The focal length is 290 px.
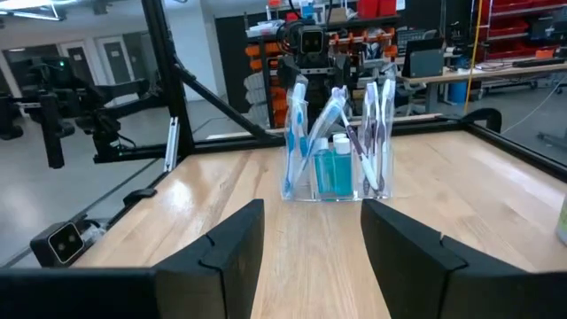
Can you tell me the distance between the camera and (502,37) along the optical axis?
3794 millimetres

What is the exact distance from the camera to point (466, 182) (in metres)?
0.469

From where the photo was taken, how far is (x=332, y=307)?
0.277 meters

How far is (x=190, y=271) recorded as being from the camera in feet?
0.178

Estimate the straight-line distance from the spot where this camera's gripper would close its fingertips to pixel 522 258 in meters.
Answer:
0.328

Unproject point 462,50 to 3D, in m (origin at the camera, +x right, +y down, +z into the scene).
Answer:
(1.735, -1.066, 2.742)

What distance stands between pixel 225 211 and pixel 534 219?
437mm

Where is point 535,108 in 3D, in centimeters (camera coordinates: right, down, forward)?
(298.0, -61.3, 333.5)

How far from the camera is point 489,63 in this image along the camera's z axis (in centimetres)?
230.9

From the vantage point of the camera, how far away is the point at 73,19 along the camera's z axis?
4266 mm

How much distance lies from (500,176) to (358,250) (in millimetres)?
312

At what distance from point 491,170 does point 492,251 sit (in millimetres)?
236

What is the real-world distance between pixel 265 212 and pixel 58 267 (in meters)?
0.289

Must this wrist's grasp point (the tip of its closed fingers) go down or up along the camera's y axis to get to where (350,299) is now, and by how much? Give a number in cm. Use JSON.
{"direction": "down", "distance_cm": 12.2}

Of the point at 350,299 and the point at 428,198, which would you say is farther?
the point at 428,198

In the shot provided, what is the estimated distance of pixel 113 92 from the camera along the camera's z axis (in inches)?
28.39

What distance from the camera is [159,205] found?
0.523 m

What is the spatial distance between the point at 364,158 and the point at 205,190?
1.014ft

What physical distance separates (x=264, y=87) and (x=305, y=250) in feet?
7.856

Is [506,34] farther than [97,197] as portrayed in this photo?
Yes

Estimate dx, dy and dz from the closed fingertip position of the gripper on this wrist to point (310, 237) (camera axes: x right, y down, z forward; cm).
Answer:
(2.4, 8.6, 27.5)

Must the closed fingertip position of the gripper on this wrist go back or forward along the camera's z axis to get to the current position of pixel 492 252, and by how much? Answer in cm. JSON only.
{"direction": "forward", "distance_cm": 20.9}

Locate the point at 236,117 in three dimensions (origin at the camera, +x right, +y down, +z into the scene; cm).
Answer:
(-12.8, -11.1, 73.9)

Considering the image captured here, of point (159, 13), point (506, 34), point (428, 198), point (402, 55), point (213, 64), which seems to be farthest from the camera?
point (213, 64)

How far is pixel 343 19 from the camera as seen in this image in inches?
82.43

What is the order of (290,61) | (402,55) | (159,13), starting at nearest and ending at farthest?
(290,61) < (159,13) < (402,55)

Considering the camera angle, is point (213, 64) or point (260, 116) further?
point (213, 64)
